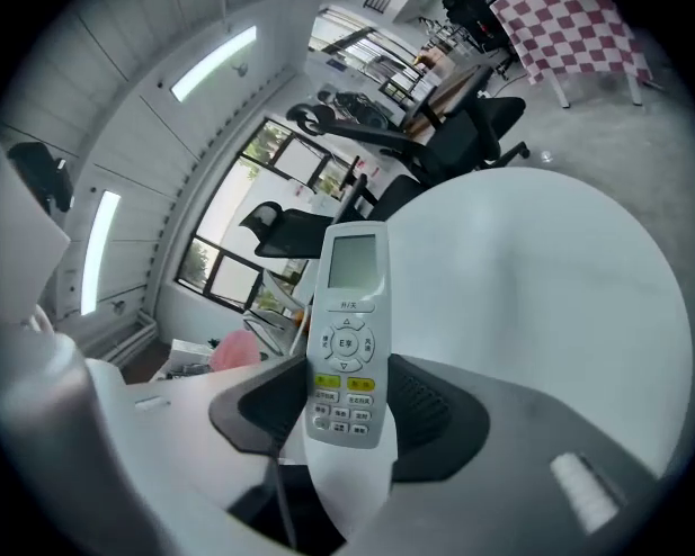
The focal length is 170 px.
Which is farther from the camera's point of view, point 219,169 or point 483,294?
point 219,169

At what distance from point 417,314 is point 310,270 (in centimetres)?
287.5

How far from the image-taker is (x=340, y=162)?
298.0 cm

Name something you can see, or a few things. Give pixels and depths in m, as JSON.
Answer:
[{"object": "slim white plastic remote control", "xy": [349, 325], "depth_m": 0.092}]

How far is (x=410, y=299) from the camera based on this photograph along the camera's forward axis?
7.69 inches

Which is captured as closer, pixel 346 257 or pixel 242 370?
pixel 242 370

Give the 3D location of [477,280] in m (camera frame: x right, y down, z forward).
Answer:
(0.116, 0.003, 0.131)

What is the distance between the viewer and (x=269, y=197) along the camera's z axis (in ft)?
8.98

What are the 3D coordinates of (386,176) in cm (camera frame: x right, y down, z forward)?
(64.0, -166.1, 247.5)

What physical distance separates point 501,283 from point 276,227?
102.6cm

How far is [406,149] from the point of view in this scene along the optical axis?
1.794 feet

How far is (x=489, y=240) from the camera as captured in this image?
0.13m

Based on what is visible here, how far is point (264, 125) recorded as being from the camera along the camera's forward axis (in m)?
2.40

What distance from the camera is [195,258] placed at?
2494mm

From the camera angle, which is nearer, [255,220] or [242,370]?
[242,370]

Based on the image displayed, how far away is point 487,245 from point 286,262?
3.18m

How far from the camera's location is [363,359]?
8.7cm

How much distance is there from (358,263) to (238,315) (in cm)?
338.5
